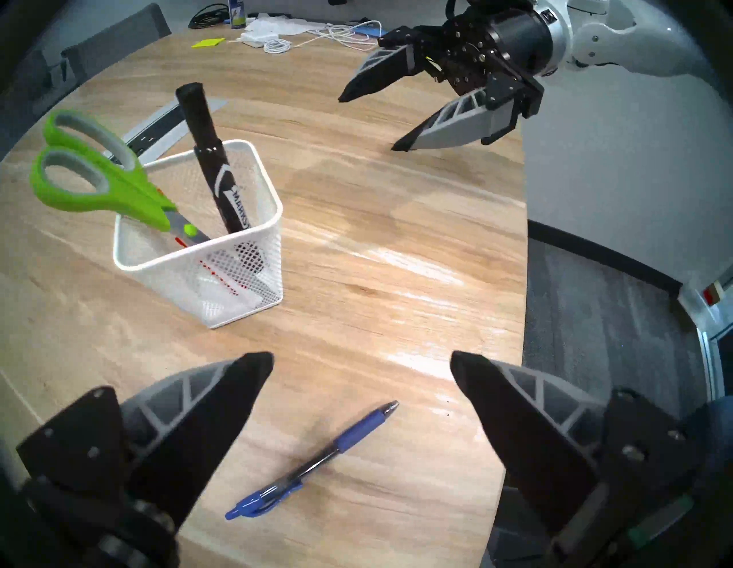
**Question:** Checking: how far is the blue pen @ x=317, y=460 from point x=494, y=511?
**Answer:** around 5.3 inches

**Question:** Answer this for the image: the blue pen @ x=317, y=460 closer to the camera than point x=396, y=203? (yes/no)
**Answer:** yes

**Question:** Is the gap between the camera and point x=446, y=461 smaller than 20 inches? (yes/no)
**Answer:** yes

